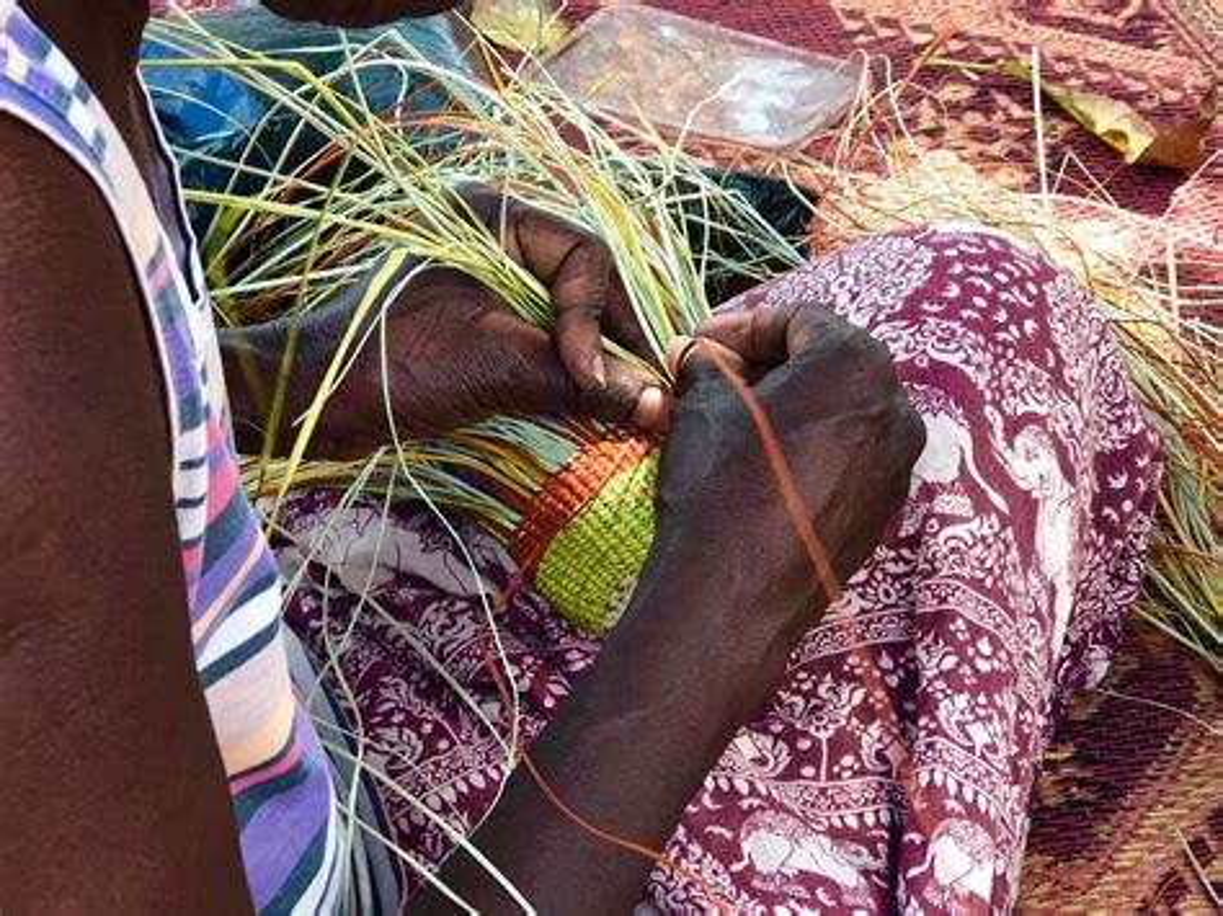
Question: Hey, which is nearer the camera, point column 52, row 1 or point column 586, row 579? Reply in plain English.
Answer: Point column 52, row 1 is closer.

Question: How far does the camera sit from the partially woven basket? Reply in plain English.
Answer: It's 1.42 m away.

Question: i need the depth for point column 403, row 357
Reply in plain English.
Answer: Roughly 1.43 m.

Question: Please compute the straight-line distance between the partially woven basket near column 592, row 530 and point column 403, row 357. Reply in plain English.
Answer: Approximately 0.12 m.

